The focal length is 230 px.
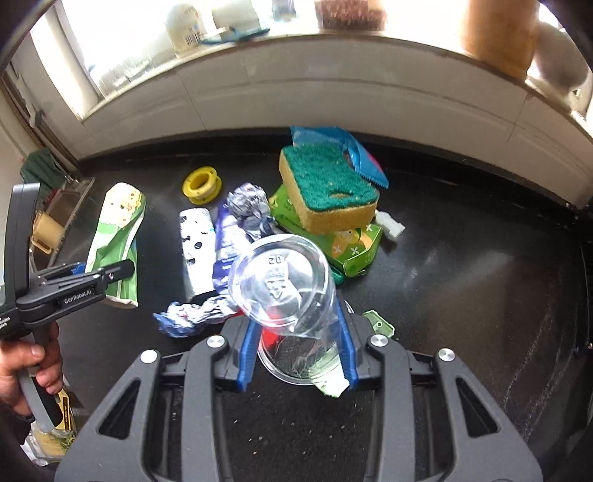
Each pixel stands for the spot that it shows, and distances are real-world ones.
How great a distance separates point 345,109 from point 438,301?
23.2cm

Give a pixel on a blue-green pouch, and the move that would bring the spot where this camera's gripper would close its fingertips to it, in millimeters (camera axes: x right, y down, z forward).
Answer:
(352, 148), offset (55, -132, 84)

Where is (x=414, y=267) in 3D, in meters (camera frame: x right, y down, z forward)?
(0.118, 0.024, 0.208)

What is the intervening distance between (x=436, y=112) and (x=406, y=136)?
52 mm

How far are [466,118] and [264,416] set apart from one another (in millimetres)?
368

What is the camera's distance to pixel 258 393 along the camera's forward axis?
0.575 ft

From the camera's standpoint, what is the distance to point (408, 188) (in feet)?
0.825

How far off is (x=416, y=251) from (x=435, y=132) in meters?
0.144

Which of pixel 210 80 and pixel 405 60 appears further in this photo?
pixel 210 80

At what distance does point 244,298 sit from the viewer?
9.7 cm

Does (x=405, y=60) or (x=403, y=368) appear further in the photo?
(x=405, y=60)

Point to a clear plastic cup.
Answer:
(285, 289)

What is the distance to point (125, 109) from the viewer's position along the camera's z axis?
29.4cm

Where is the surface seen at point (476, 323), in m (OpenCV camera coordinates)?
(0.181, 0.081, 0.167)

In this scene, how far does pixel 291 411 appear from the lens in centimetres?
16.4

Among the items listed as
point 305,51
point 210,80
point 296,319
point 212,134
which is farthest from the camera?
point 212,134

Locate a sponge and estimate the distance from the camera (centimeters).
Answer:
[330,189], 17.3 centimeters

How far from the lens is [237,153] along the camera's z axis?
33.1cm

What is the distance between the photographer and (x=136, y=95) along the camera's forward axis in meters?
0.260

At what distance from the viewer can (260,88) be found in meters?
0.232

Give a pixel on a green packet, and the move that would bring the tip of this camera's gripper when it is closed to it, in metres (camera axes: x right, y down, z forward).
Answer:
(348, 241), offset (0.042, -0.038, 0.060)
